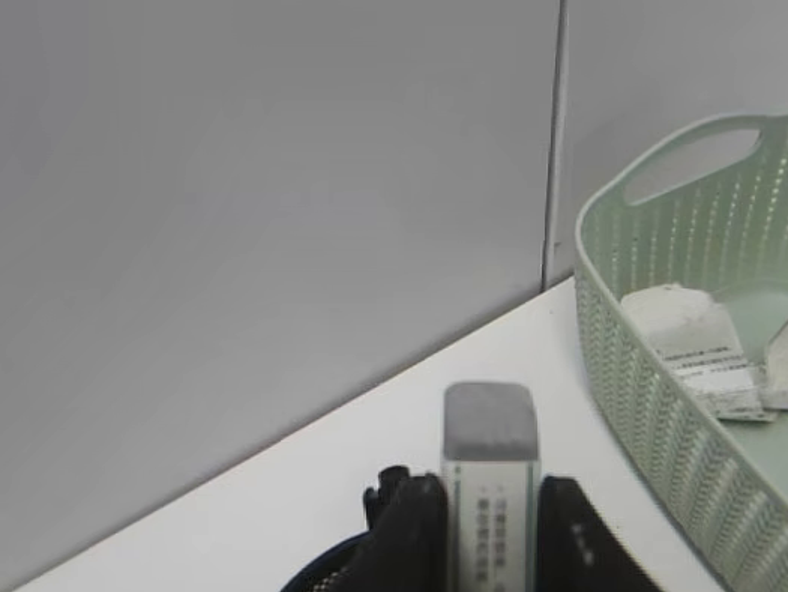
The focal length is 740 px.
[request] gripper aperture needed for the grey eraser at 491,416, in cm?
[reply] roughly 1.6 cm
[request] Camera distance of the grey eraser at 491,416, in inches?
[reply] roughly 4.8 in
